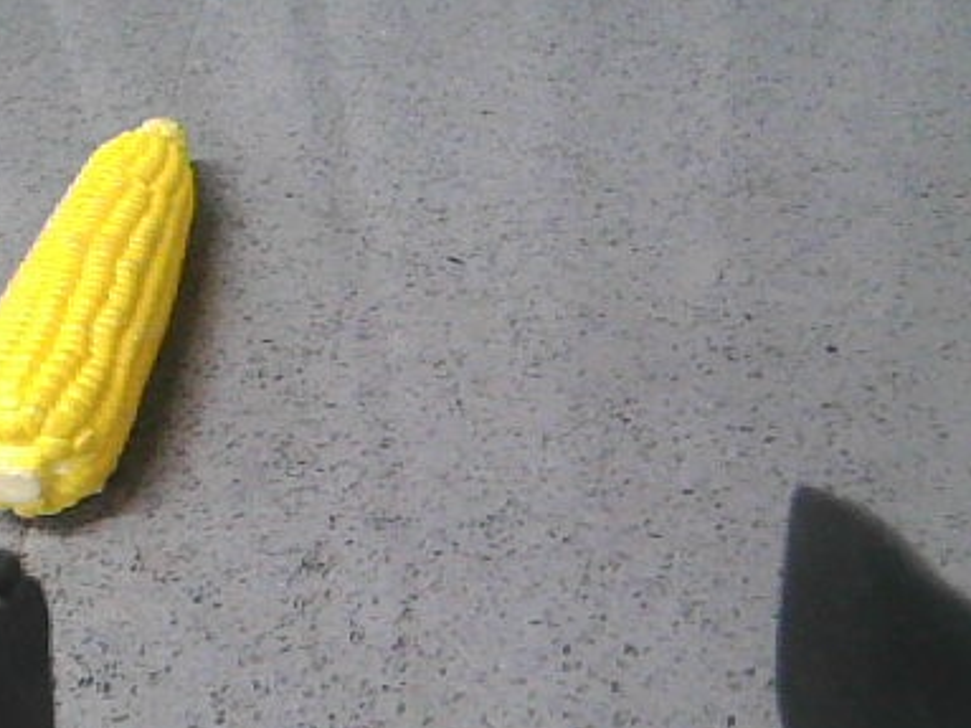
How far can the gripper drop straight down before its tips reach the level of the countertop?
The tips are 16.8 centimetres up.

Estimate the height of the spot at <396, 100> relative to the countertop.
Its height is 0.0 centimetres.

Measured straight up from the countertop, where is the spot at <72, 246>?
It's 4.6 centimetres up.

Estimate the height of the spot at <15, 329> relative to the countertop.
Its height is 4.5 centimetres.

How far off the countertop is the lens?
The camera is at 26.7 centimetres.

